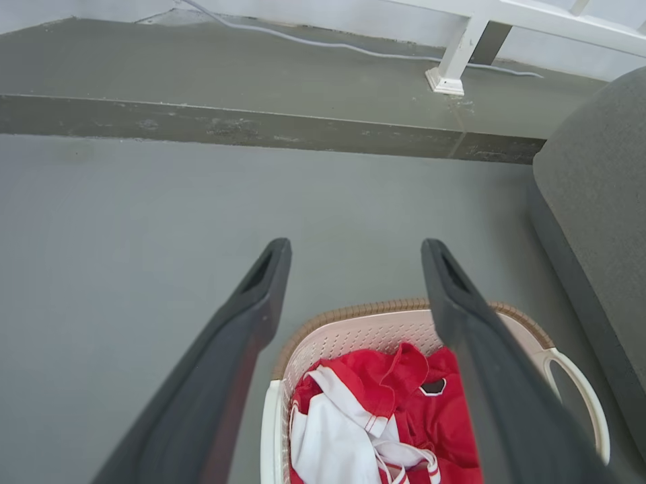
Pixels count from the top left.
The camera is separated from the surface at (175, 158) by 21.6 in.
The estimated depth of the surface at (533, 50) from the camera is 31.2 in.
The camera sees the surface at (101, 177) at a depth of 20.1 in.
